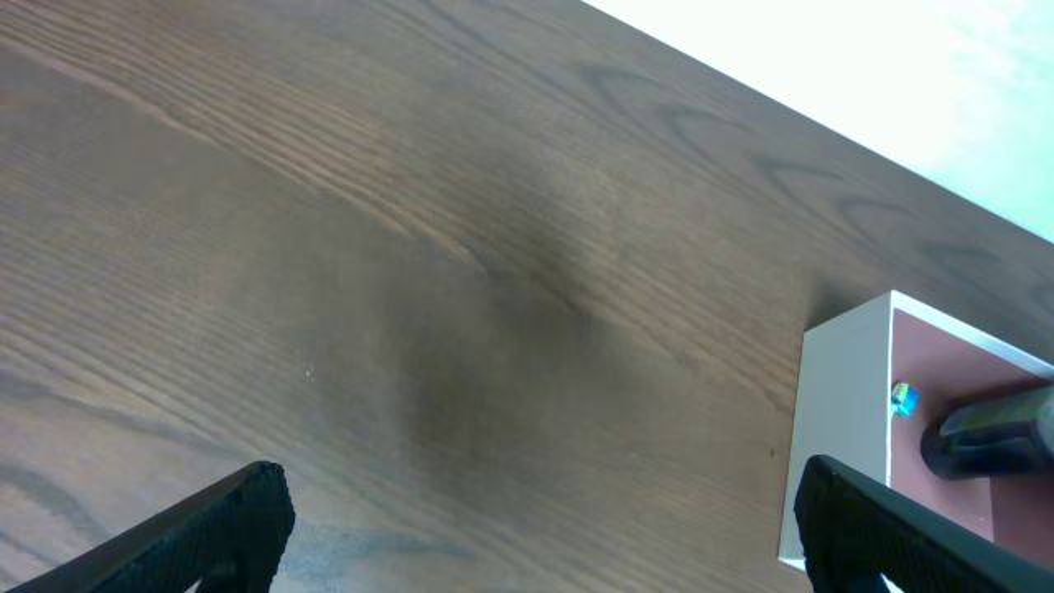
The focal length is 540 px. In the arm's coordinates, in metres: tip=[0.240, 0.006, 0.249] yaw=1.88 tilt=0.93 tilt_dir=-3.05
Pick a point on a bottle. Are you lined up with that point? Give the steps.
Bottle: pixel (993, 438)
Spot straight below the gripper: (409, 531)
Gap right in the picture ≈ 0.387 m
Gap up in the picture ≈ 0.061 m
Picture right, in the arm's axes = (cos(yaw), sin(yaw)) = (cos(1.88), sin(1.88)) = (-0.304, 0.953)
Picture up, in the arm's axes = (-sin(yaw), cos(yaw)) = (-0.953, -0.304)
Move = gap right × picture right + gap up × picture up = 0.387 × (-0.304, 0.953) + 0.061 × (-0.953, -0.304) = (-0.176, 0.350) m
Target = tip + move = (0.240, 0.006) + (-0.176, 0.350) = (0.064, 0.356) m
Length of the move = √((-0.176)² + 0.350²) = 0.392 m
Lined up (within 0.02 m)? 0.392 ≥ 0.02, so no
